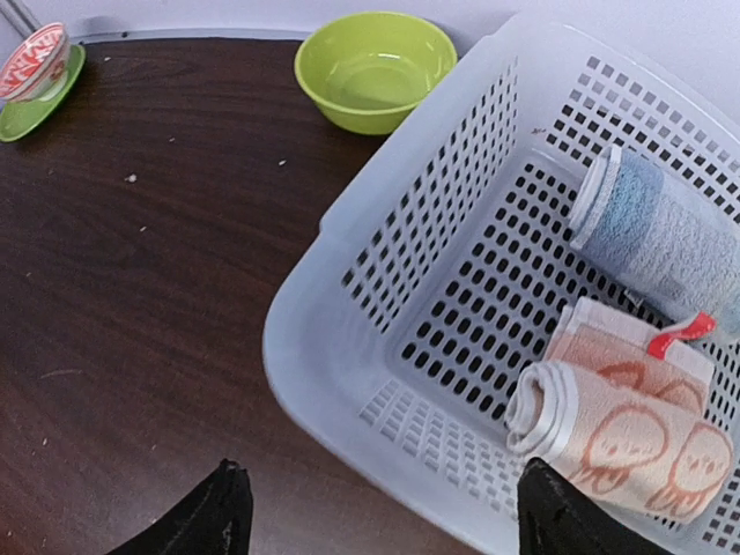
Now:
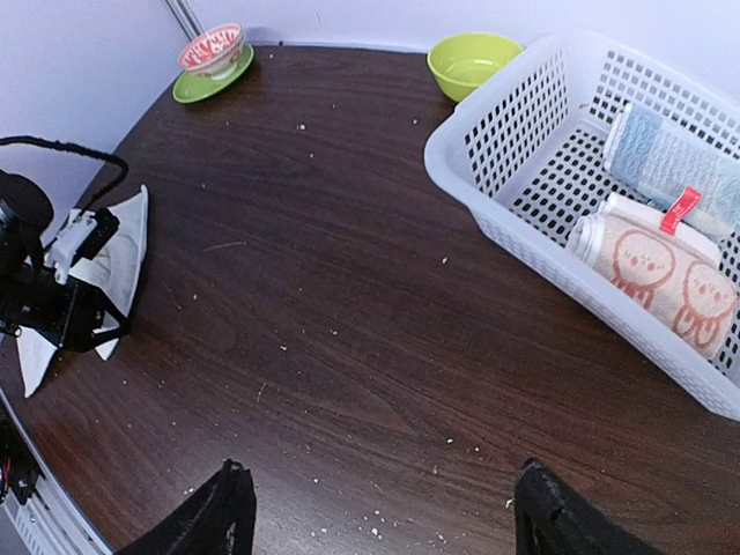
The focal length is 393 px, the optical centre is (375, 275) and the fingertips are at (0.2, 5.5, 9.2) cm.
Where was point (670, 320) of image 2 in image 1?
[644, 497]
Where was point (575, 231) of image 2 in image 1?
[526, 384]
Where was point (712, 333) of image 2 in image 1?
[694, 506]
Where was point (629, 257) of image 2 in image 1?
[607, 447]
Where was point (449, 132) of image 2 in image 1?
[310, 280]
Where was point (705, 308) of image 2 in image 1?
[692, 483]
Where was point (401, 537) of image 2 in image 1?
out of view
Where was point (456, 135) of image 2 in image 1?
[324, 282]
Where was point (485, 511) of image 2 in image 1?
out of view
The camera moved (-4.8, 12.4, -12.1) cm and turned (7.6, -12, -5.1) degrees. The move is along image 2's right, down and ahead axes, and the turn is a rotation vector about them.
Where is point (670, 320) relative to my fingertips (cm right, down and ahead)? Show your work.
Same point in image 1: (644, 497)
Lens distortion: too large to triangulate
Depth: about 22.8 cm
Right of the camera: about 21.3 cm
Down from the camera: about 3.3 cm
From the fingertips = (right, down, depth) - fingertips = (21.3, 3.3, 22.8) - (0.2, 5.5, 9.2) = (21.1, -2.2, 13.6) cm
Between the fingers? no
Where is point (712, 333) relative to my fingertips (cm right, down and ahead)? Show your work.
Same point in image 1: (694, 506)
Lens distortion: too large to triangulate
Depth: about 20.8 cm
Right of the camera: about 24.3 cm
Down from the camera: about 4.2 cm
From the fingertips = (right, down, depth) - fingertips = (24.3, 4.2, 20.8) - (0.2, 5.5, 9.2) = (24.1, -1.3, 11.6) cm
Between the fingers? no
